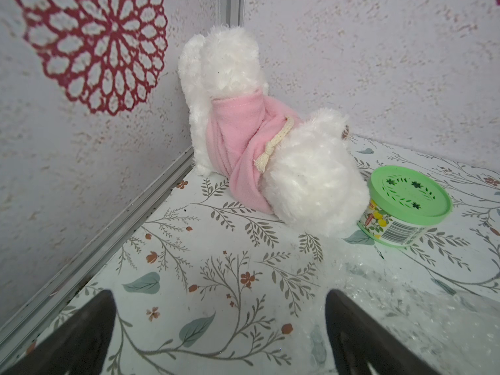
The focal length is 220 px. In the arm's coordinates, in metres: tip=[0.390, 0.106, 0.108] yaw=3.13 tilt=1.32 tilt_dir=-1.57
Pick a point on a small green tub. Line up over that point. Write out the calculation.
Small green tub: pixel (404, 202)
Where the gripper would land: (227, 360)
Offset right in the picture ≈ 0.163 m
Offset up in the picture ≈ 0.098 m
Picture right, in the arm's axes = (cos(yaw), sin(yaw)) = (cos(3.13), sin(3.13)) = (-1.000, 0.012)
Picture up, in the arm's axes = (-sin(yaw), cos(yaw)) = (-0.012, -1.000)
Move = offset right * picture right + offset up * picture up = 0.163 * (-1.000, 0.012) + 0.098 * (-0.012, -1.000) = (-0.164, -0.096) m
New position = tip + move = (0.390, 0.106) + (-0.164, -0.096) = (0.226, 0.010) m
Distance to move = sqrt((-0.164)^2 + (-0.096)^2) = 0.190 m
Lined up before moving (within 0.02 m)? 0.190 >= 0.02, so no
